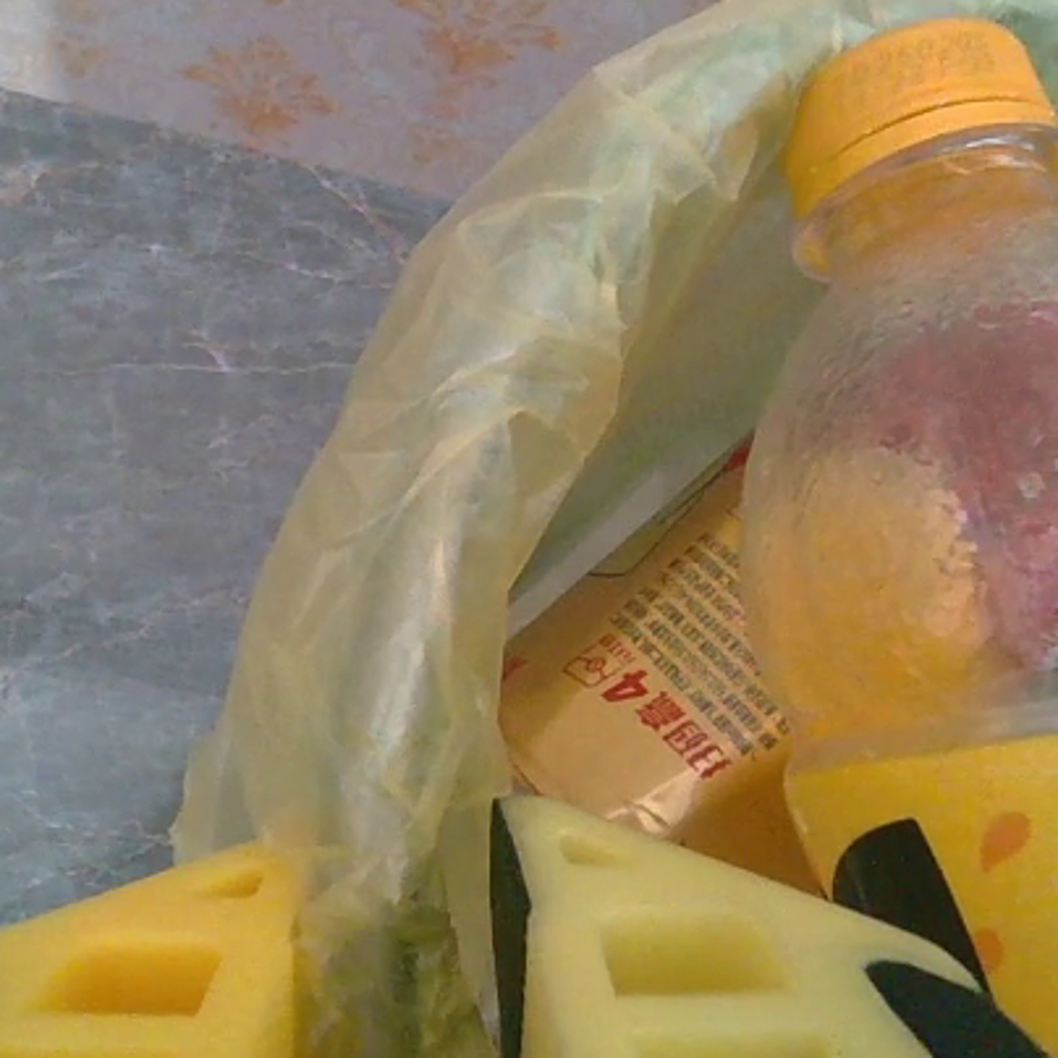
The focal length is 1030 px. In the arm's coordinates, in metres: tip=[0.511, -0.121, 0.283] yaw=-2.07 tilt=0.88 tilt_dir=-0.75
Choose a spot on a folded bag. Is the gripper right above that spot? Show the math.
Folded bag: pixel (436, 496)
Going straight down, the gripper lands at: (408, 852)
Error right in the picture ≈ -0.001 m
Error up in the picture ≈ 0.029 m
Picture right, in the arm's axes = (cos(yaw), sin(yaw)) = (cos(-2.07), sin(-2.07)) = (-0.479, -0.878)
Picture up, in the arm's axes = (-sin(yaw), cos(yaw)) = (0.878, -0.479)
Move = error right · picture right + error up · picture up = -0.001 · (-0.479, -0.878) + 0.029 · (0.878, -0.479) = (0.026, -0.013) m
New position = tip + move = (0.511, -0.121) + (0.026, -0.013) = (0.537, -0.134) m
Distance to move = √(0.026² + (-0.013)²) = 0.029 m
Lined up (within 0.02 m)? 0.029 ≥ 0.02, so no
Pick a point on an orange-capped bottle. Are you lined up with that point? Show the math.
Orange-capped bottle: pixel (999, 548)
Going straight down, the gripper lands at: (408, 852)
Error right in the picture ≈ 0.047 m
Error up in the picture ≈ 0.024 m
Picture right, in the arm's axes = (cos(yaw), sin(yaw)) = (cos(-2.07), sin(-2.07)) = (-0.479, -0.878)
Picture up, in the arm's axes = (-sin(yaw), cos(yaw)) = (0.878, -0.479)
Move = error right · picture right + error up · picture up = 0.047 · (-0.479, -0.878) + 0.024 · (0.878, -0.479) = (-0.001, -0.053) m
New position = tip + move = (0.511, -0.121) + (-0.001, -0.053) = (0.510, -0.174) m
Distance to move = √((-0.001)² + (-0.053)²) = 0.053 m
Lined up (within 0.02 m)? 0.053 ≥ 0.02, so no
